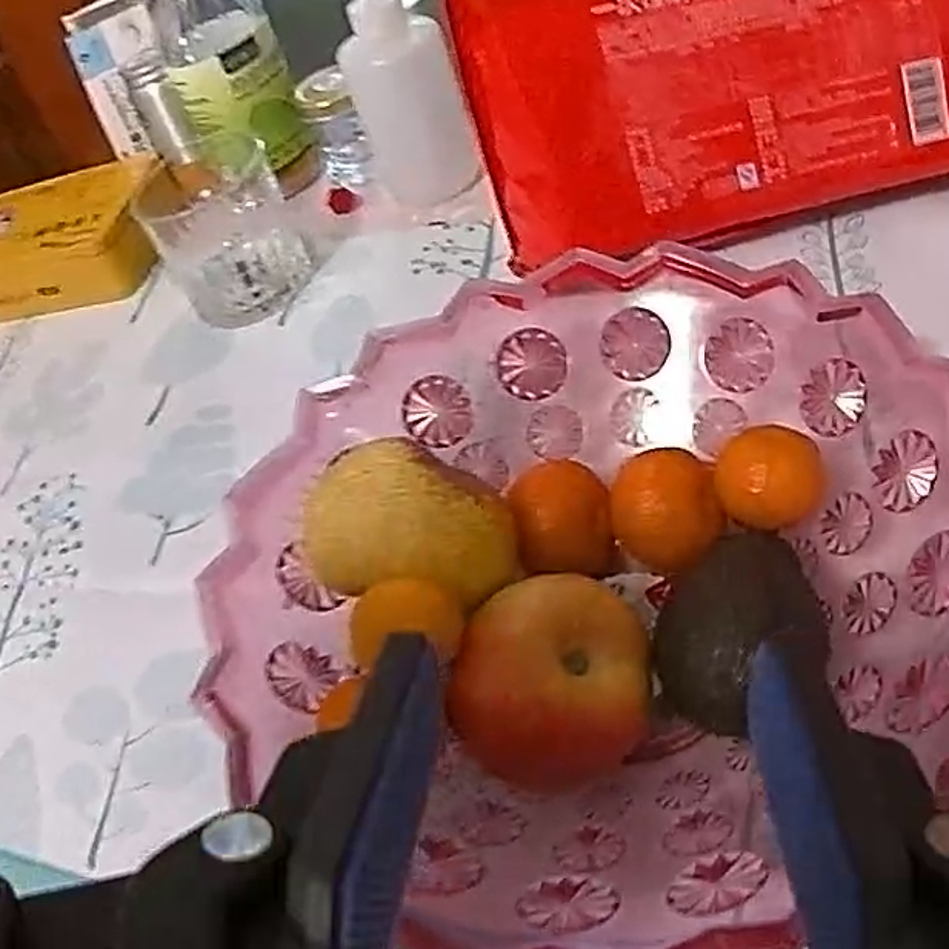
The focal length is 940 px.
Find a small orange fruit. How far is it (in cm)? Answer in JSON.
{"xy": [663, 508], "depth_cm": 33.3}
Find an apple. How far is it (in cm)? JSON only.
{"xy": [552, 668], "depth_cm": 27.7}
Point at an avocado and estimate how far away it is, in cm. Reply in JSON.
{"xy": [740, 599], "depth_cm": 28.4}
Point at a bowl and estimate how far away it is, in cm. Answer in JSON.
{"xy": [646, 875], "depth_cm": 25.0}
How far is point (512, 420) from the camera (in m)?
0.39
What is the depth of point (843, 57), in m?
0.42
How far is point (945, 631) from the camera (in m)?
0.28
